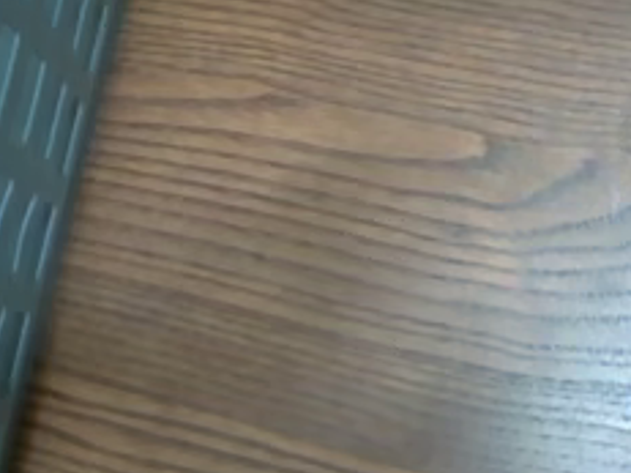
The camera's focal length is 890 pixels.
Q: For this image, determine the depth of the spot at pixel column 271, row 408. I need it in mm. Roughly is fine. Answer in a sentence.
A: The spot at pixel column 271, row 408 lies at roughly 323 millimetres from the camera.
Q: Does the spot at pixel column 323, row 307 lie beyond 200 millimetres of the camera?
A: Yes.
Q: Work out how far the spot at pixel column 460, row 83 is from the camera's viewpoint. I need it in mm. Roughly is fine. Answer in a sentence.
A: The spot at pixel column 460, row 83 is at a depth of 332 millimetres.
Q: Does the spot at pixel column 247, row 211 sit beyond the 130 millimetres mark from the camera?
A: Yes.
Q: What's the distance to the spot at pixel column 487, row 214 from the camera position? I need it in mm. Roughly is fine. Answer in a sentence.
A: In camera coordinates, the spot at pixel column 487, row 214 has a depth of 324 millimetres.
Q: How far does the camera sit from the spot at pixel column 575, row 135? I need it in mm. Roughly is fine. Answer in a sentence.
A: Along the camera's viewing axis, the spot at pixel column 575, row 135 is 325 millimetres out.
Q: The spot at pixel column 583, row 34 — depth? I need it in mm. Roughly is fine. Answer in a sentence.
A: In camera coordinates, the spot at pixel column 583, row 34 has a depth of 330 millimetres.
Q: Measure the spot at pixel column 460, row 83 to the spot at pixel column 247, row 211, straight line. I need it in mm. Roughly is fine. Answer in a sentence.
A: In the real scene, the spot at pixel column 460, row 83 and the spot at pixel column 247, row 211 are separated by 93 millimetres, point to point.
